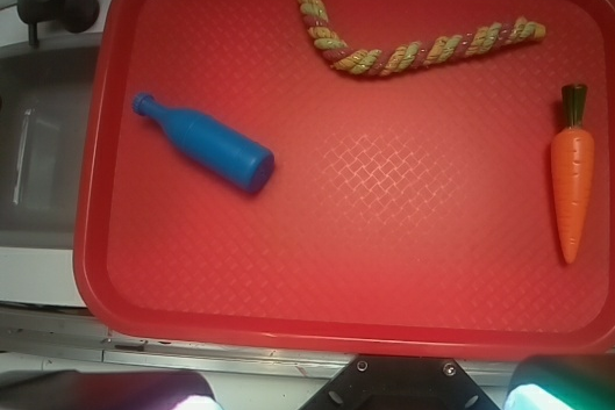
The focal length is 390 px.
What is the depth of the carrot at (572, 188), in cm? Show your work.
Physical span ≈ 13.3 cm
Endpoints: (572, 85), (572, 261)
Span in pixels = 261 - 85 = 176 px
Distance = focal length * physical span / span in pixels = 390 * 13.3 / 176 = 29.5 cm
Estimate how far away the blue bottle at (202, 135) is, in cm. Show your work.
Physical span ≈ 3.3 cm
Endpoints: (190, 158), (212, 118)
Span in pixels = sqrt((212 - 190)^2 + (158 - 118)^2) = 46 px
Distance = focal length * physical span / span in pixels = 390 * 3.3 / 46 = 28.0 cm
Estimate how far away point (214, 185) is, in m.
0.295
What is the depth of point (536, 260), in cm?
29.1
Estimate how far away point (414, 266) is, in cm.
29.1
